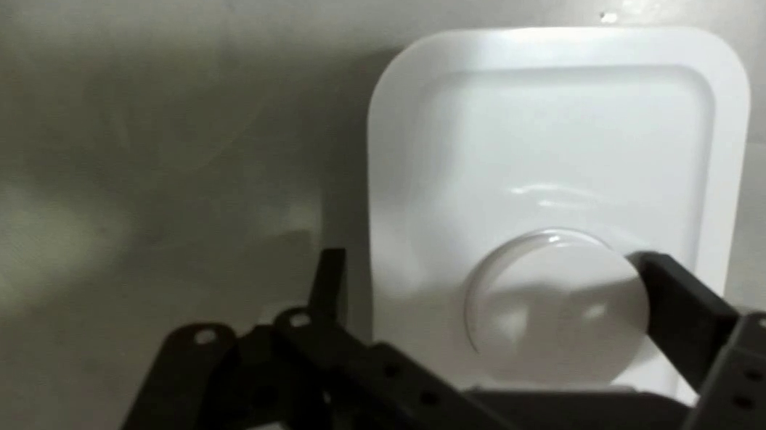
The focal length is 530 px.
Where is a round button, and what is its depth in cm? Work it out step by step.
Pixel: (557, 306)
Endpoints: (466, 307), (648, 307)
Span in the image = 648 - 466 = 182 px
Physical span ≈ 5.0 cm
Distance = focal length * physical span / span in the image = 530 * 5.0 / 182 = 14.6 cm
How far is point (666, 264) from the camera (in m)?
0.146
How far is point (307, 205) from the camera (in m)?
0.187
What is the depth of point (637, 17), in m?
0.170
